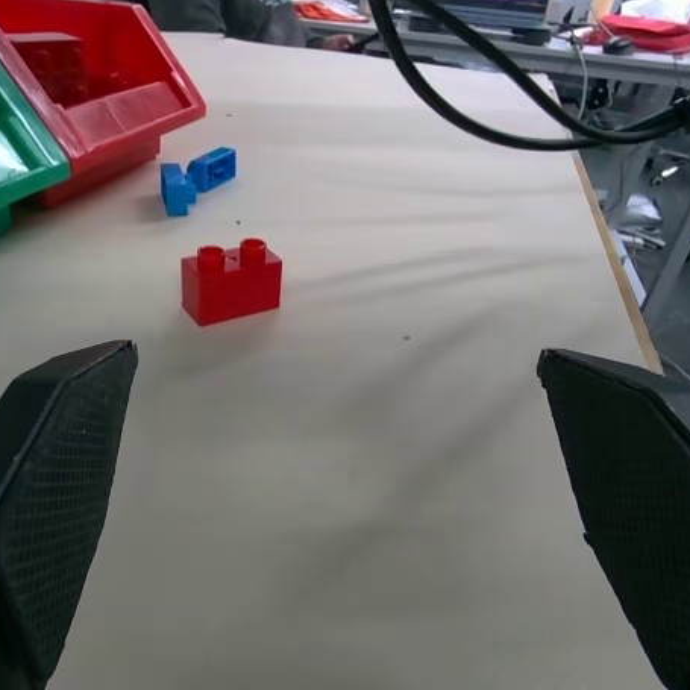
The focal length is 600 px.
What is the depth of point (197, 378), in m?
0.18
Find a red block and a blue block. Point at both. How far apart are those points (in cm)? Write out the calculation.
Red block: pixel (226, 284), depth: about 20.3 cm
Blue block: pixel (179, 193), depth: about 28.1 cm
Difference in the image plane: about 5.8 cm
Depth difference = 28.1 - 20.3 = 7.8 cm
Distance = sqrt(difference in the image plane^2 + depth difference^2) = sqrt(5.8^2 + 7.8^2) = 9.7 cm
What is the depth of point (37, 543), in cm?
6.4
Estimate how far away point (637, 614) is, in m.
0.07
